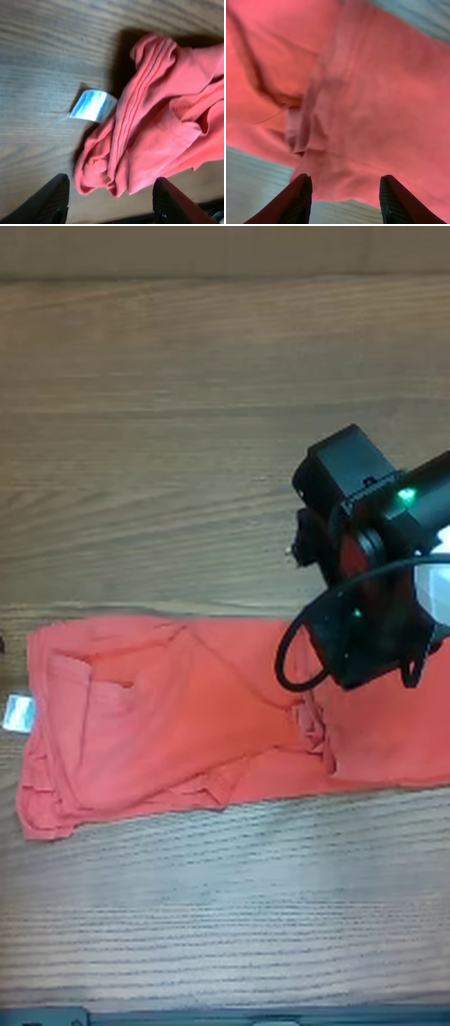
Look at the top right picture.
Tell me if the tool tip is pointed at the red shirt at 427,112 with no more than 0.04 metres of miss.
nope
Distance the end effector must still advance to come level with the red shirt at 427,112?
0.090 metres
